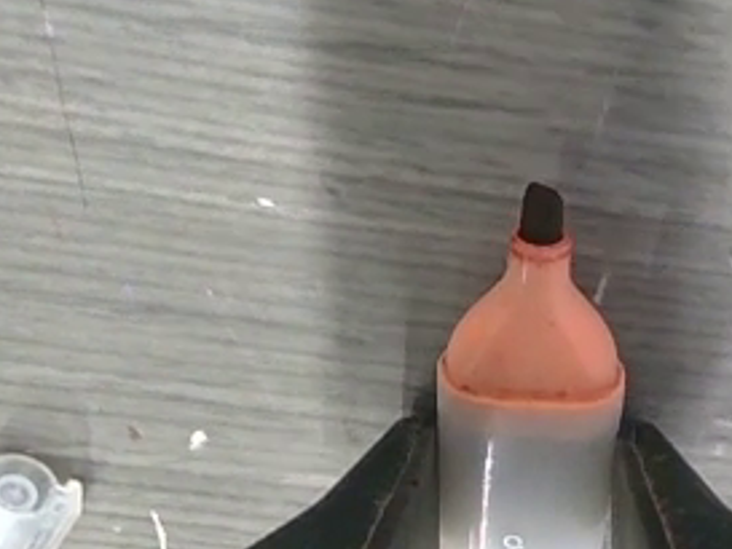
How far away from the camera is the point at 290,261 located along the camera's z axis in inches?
5.42

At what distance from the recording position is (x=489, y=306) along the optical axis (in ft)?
0.420

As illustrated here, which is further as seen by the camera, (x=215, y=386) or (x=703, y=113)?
(x=215, y=386)

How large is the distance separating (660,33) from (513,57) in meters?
0.017

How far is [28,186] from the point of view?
13.7 cm

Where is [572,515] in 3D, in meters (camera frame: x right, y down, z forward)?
(0.027, 0.032, 0.137)

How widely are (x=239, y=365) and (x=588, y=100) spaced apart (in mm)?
61

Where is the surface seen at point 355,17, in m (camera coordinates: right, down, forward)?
(-0.001, -0.028, 0.119)

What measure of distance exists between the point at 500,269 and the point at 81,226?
53 millimetres

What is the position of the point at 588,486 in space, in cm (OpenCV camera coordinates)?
(2.9, 2.8, 13.5)

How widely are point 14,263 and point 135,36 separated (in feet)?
0.123

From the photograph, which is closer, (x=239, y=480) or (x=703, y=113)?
(x=703, y=113)

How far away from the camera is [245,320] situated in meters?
0.144

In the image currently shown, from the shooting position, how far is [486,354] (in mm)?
127

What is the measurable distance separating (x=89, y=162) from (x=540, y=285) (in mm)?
56

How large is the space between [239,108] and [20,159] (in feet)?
0.094

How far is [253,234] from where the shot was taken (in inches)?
5.37

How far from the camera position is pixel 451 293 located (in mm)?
137

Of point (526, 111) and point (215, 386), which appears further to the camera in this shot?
point (215, 386)

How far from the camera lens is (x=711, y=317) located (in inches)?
5.22

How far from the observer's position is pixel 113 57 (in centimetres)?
12.6
